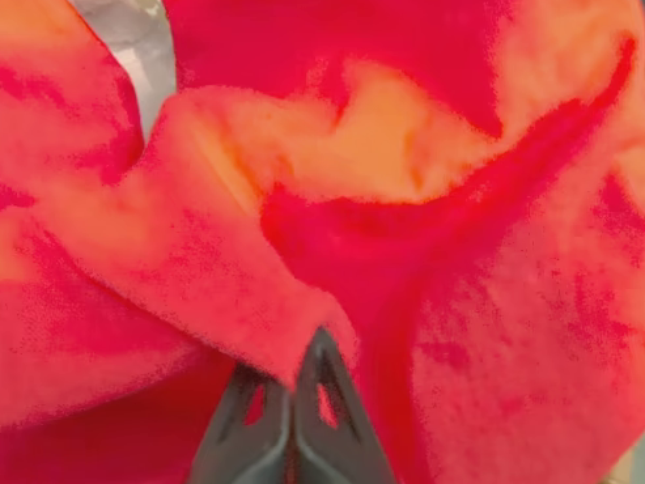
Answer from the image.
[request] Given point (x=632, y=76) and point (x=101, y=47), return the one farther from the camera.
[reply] point (x=101, y=47)
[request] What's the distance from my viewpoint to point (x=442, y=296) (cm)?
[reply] 12.4
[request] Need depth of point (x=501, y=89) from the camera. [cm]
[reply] 12.3
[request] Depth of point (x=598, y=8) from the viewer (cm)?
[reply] 12.2
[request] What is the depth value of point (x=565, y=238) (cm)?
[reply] 12.2
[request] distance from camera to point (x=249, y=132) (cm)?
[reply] 13.7
